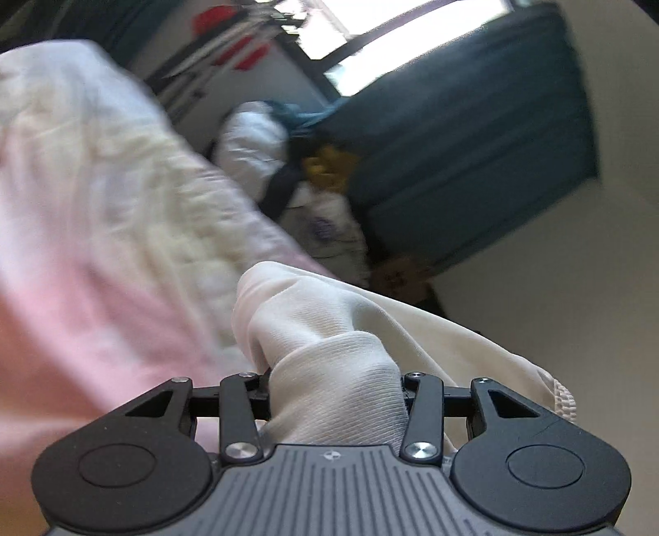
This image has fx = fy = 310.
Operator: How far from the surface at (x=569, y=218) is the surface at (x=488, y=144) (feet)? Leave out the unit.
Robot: 2.9
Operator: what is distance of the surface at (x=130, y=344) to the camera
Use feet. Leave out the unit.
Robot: 0.8
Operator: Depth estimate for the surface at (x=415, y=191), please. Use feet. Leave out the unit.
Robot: 5.7
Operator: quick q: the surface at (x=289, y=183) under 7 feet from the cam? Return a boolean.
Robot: true
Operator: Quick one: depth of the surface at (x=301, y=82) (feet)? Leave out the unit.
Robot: 4.2
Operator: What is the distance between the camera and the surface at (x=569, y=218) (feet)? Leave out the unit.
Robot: 5.7
